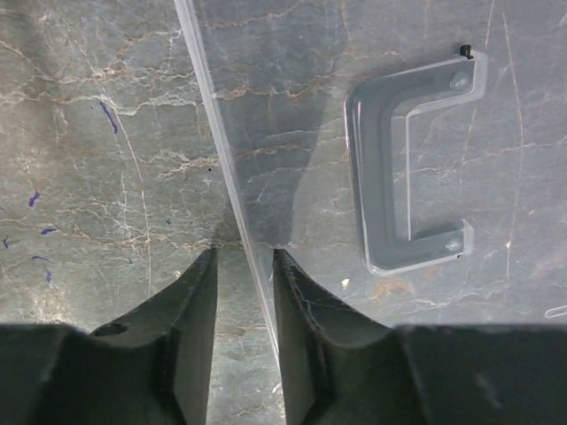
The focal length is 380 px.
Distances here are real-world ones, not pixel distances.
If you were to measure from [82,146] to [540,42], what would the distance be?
0.513 ft

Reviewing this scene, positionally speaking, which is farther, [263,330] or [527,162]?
[263,330]

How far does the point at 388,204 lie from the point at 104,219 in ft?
0.357

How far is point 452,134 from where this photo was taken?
144 mm

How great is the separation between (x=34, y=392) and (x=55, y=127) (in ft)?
0.373

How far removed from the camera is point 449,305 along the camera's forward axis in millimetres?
187

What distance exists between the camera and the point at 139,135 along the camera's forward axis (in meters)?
0.125

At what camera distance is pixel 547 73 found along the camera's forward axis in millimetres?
140

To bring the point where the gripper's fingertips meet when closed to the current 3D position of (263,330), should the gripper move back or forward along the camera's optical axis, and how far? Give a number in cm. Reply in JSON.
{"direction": "forward", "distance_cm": 2.8}

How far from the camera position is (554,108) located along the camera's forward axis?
147mm

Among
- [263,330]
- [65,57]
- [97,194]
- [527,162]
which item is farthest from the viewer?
[263,330]

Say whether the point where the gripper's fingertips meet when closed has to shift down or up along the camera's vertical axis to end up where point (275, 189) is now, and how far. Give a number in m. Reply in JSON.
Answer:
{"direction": "up", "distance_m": 0.026}

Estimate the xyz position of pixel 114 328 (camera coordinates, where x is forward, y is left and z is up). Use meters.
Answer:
(0.072, 0.033, -0.023)

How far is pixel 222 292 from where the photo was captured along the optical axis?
16.3 centimetres

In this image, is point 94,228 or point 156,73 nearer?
point 156,73

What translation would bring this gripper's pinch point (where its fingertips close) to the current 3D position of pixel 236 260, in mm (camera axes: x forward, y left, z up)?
(7, 4, -2)

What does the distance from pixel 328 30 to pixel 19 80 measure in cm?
9.7

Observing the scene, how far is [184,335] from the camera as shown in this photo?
72 mm

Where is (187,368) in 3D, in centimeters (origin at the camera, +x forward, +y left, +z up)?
(7.2, 1.9, -3.0)

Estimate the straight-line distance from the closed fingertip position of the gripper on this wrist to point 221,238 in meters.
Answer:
0.012

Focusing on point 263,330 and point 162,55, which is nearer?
point 162,55

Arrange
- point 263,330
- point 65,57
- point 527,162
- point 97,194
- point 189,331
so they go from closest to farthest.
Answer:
point 189,331, point 65,57, point 97,194, point 527,162, point 263,330

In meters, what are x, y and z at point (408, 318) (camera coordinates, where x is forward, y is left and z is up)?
(0.188, -0.059, -0.050)

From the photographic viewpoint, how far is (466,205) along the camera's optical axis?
16.1 cm

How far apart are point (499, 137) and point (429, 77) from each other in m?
0.039

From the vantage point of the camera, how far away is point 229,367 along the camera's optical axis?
0.185m
